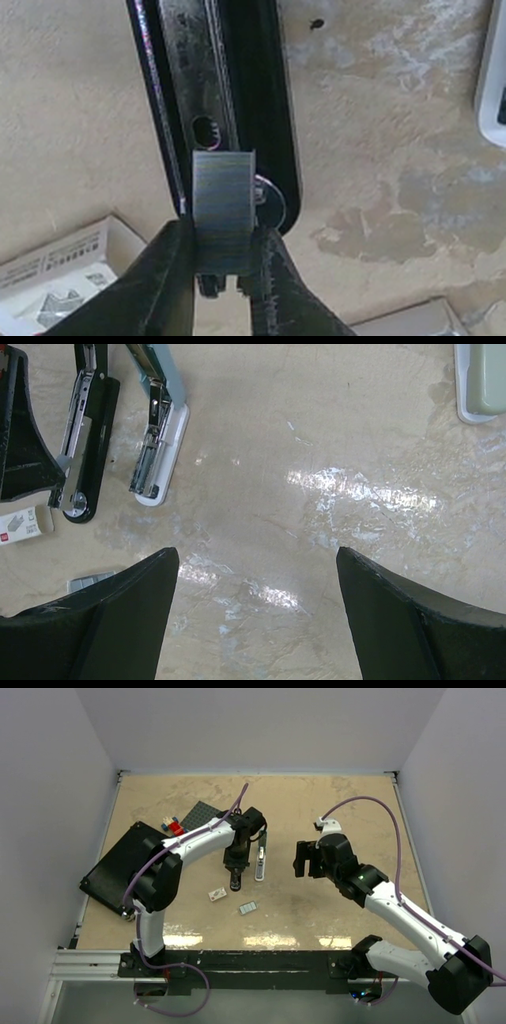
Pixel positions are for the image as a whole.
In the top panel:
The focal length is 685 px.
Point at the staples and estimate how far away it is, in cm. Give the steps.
Location: (223, 186)
Opposite edges: (224, 151), (224, 275)
Apparent span = 275 - 151 = 124 px
True span ≈ 2.7 cm
Distance = focal length · true span / apparent span = 685 · 2.7 / 124 = 14.9 cm
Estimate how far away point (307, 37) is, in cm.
16.7
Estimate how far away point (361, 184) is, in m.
0.196
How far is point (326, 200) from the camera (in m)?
0.200
